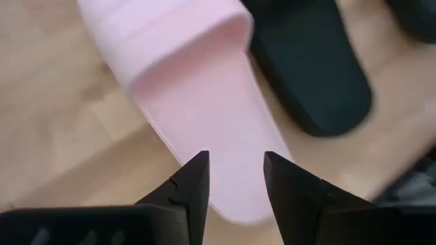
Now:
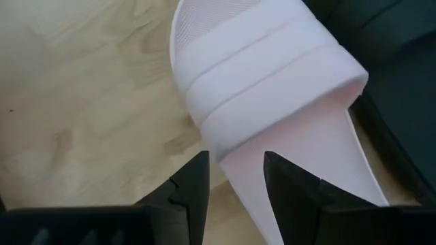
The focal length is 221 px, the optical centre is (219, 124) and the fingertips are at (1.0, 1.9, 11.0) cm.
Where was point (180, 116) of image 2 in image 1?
[95, 64]
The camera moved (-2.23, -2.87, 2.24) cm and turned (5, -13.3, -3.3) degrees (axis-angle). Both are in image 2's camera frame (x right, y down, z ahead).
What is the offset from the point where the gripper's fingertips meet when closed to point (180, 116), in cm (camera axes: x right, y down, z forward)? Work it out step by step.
Match in image 1: (95, 64)
Lens distortion: small
With the camera's turn undone = (95, 64) rotated by (-5, 13.3, 3.3) degrees = (160, 84)
Parallax in y = 84 − 116 = -32 px
Pixels from centre = 84 − 124 = -40 px
Depth = (focal length × move down − pixels from centre × move ahead) / parallax = (221 × (-2.87) − (-40) × 2.24) / (-32) = (-634.27 − (-89.6)) / (-32) = -544.67 / (-32) = 17.0 cm
Right of the camera = (x − centre x) × depth / focal length = (180 − 219) × 17.0 / 221 = -3.0 cm
Down from the camera = (y − centre y) × depth / focal length = (116 − 124) × 17.0 / 221 = -0.6 cm
Offset = (right, down, depth) − fingertips = (-3.0, -0.6, 17.0) − (1.0, 1.9, 11.0) = (-4.0, -2.5, 6.0) cm
If I closed now, would that point be between the fingertips? no
